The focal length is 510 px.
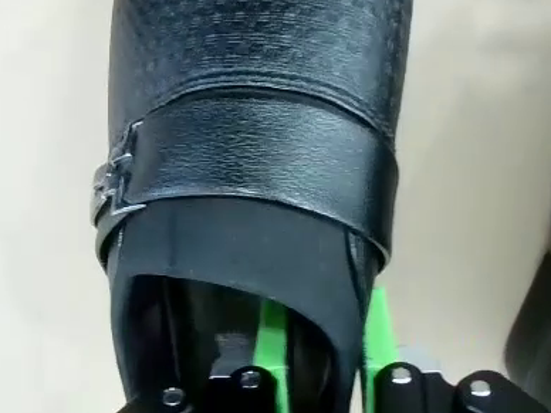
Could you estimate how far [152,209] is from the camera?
0.10 meters

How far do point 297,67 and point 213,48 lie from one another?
0.063 feet

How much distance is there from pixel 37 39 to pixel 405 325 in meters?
0.19

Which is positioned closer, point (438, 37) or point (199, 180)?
point (199, 180)

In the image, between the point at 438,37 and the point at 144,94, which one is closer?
the point at 144,94

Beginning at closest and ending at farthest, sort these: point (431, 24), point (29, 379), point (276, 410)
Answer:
point (276, 410) < point (431, 24) < point (29, 379)

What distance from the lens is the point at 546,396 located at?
0.17 m

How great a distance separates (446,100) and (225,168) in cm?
10.8

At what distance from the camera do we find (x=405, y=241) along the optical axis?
0.20 m

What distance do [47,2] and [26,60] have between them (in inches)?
0.94

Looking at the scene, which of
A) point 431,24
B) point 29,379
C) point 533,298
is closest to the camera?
point 431,24

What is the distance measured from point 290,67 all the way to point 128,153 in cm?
4.1

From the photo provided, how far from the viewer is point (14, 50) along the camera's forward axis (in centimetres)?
17.5

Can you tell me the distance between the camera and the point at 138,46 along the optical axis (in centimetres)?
11.9

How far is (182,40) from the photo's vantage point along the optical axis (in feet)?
0.37

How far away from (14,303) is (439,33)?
216 millimetres

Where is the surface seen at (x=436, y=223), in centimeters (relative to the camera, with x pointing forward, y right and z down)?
(19.5, 6.3, 0.7)

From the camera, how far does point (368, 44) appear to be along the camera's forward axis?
0.366ft

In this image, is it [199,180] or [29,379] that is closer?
[199,180]

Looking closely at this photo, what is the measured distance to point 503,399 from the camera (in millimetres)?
93

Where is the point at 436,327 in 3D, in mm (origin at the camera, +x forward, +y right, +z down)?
(214, 70, 54)

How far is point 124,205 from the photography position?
10.8 cm

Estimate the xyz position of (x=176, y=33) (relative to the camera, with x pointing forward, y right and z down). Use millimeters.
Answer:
(113, -23, -40)
